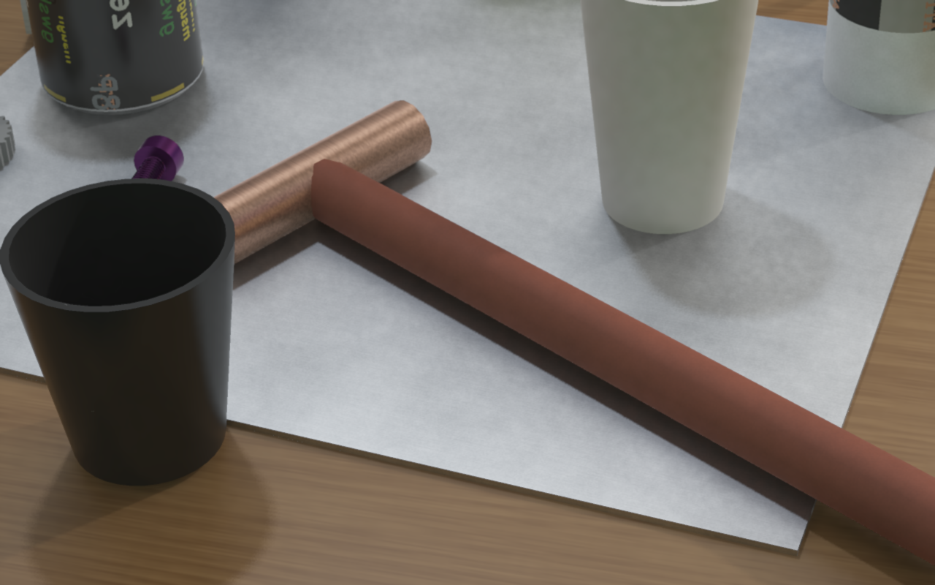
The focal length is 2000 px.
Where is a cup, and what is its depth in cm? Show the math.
Position in the image: (137, 355)
Endpoints: (93, 184), (203, 465)
Apparent span = sqrt((203 - 93)^2 + (465 - 184)^2) = 302 px
True span: about 10.4 cm
Distance = focal length * true span / apparent span = 2000 * 10.4 / 302 = 68.9 cm
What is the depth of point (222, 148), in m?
0.861
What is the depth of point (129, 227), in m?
0.695
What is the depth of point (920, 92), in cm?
86.0
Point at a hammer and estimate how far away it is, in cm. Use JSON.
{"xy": [574, 322], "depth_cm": 71.5}
